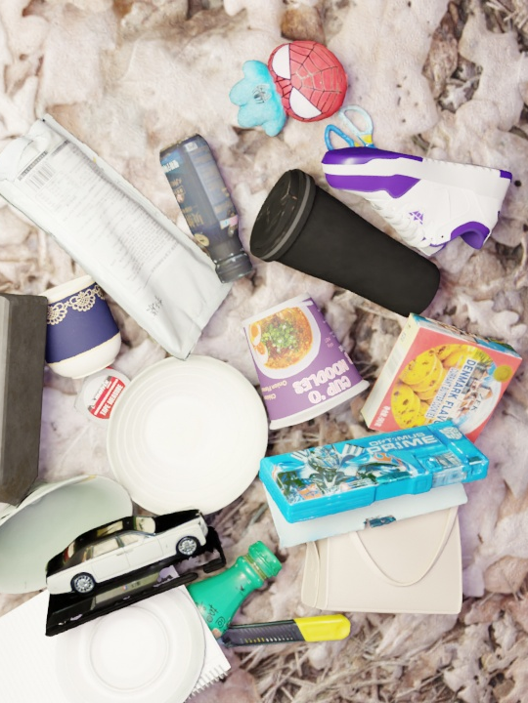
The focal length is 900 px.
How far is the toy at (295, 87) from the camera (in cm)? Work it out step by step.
Opposite edges: (232, 103), (343, 66)
Actual size parallel to the image plane: about 12.9 cm
Size in pixels = sqrt((343 - 232)^2 + (103 - 66)^2) = 117 px
Distance from the camera = focal length * actual size / size in pixels = 900 * 12.9 / 117 = 99.2 cm
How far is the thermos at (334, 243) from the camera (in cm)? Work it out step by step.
Opposite edges: (262, 204), (437, 292)
Actual size parallel to the image plane: about 22.1 cm
Size in pixels = sqrt((437 - 262)^2 + (292 - 204)^2) = 196 px
Distance from the camera = focal length * actual size / size in pixels = 900 * 22.1 / 196 = 101.5 cm
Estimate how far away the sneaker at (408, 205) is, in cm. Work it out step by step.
Opposite edges: (321, 161), (507, 192)
Actual size parallel to the image plane: about 21.7 cm
Size in pixels = sqrt((507 - 321)^2 + (192 - 161)^2) = 189 px
Distance from the camera = focal length * actual size / size in pixels = 900 * 21.7 / 189 = 103.3 cm
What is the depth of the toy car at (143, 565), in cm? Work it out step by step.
Opposite edges: (47, 609), (221, 542)
Actual size parallel to the image plane: about 19.1 cm
Size in pixels = sqrt((221 - 47)^2 + (609 - 542)^2) = 186 px
Distance from the camera = focal length * actual size / size in pixels = 900 * 19.1 / 186 = 92.4 cm
